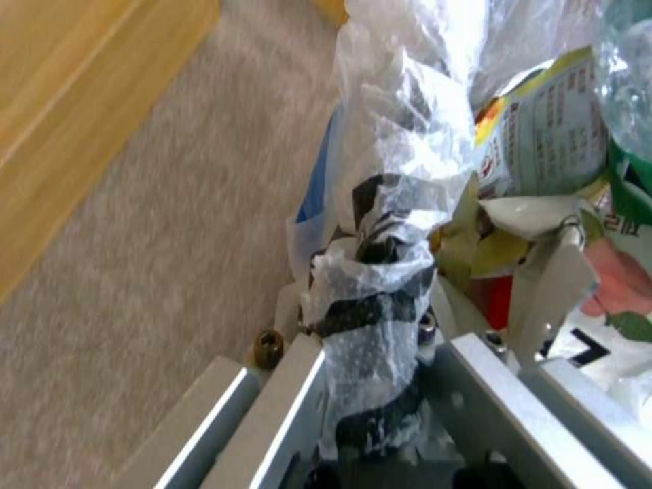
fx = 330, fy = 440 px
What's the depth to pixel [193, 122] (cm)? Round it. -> 35 cm
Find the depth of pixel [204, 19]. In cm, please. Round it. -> 35 cm
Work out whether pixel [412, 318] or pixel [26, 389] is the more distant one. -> pixel [26, 389]
